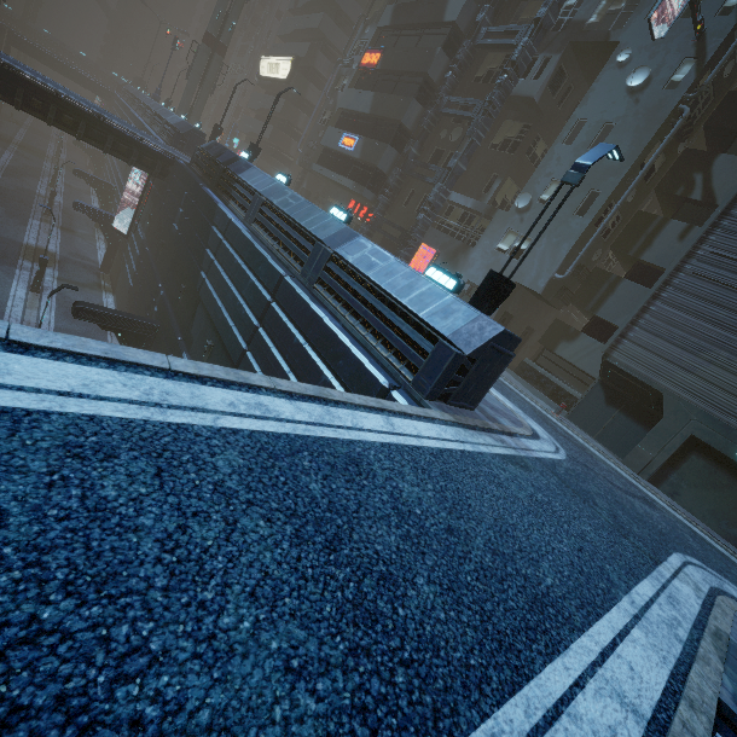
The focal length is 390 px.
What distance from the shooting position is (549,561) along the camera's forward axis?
4824 millimetres

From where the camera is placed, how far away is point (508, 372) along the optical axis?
19382mm

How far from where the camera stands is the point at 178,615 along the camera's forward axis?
2.06 m

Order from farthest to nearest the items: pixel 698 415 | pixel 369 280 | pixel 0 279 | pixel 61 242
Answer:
pixel 61 242 → pixel 0 279 → pixel 698 415 → pixel 369 280

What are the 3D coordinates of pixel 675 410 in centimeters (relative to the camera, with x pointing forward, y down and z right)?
(1347, 145, 1069)

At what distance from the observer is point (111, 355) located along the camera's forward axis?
360cm

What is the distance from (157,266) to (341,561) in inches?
990

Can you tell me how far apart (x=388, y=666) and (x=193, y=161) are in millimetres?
27611

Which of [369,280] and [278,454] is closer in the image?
[278,454]

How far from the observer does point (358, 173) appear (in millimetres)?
27588

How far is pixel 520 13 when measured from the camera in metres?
23.7

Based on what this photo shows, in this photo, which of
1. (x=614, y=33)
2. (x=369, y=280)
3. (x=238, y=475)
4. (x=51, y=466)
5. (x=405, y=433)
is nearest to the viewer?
(x=51, y=466)

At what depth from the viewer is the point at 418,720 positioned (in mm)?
2269

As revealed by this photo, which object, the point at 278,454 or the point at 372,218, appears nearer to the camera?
the point at 278,454

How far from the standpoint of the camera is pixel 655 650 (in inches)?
172

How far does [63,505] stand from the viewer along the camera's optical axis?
2225 millimetres

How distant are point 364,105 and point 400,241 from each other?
39.3ft

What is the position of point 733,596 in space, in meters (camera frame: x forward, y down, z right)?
(7.80, 4.58, 7.35)

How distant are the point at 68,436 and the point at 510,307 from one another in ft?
70.8

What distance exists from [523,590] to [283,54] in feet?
187

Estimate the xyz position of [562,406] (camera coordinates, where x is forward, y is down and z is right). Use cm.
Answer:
(1563, 153, 782)

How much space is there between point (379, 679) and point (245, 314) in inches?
485

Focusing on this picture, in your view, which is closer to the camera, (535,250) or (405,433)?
(405,433)
